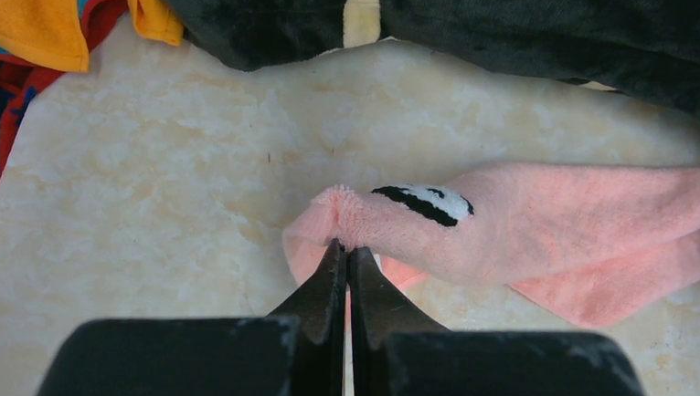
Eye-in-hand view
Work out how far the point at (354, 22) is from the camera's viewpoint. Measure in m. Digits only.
0.314
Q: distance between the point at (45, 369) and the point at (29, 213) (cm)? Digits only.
12.3
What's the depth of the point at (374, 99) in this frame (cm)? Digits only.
36.3
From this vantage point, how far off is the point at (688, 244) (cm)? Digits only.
34.9
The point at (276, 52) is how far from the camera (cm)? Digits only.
31.2
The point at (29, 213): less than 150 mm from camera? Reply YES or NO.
NO
